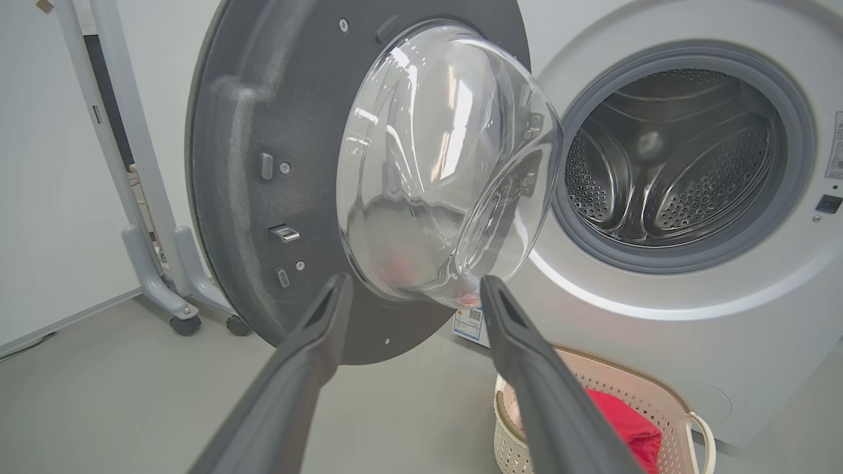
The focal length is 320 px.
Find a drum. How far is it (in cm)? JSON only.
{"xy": [672, 164], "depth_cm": 70.5}
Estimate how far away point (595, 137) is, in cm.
76.8
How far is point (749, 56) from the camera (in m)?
0.352
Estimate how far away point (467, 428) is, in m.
0.573
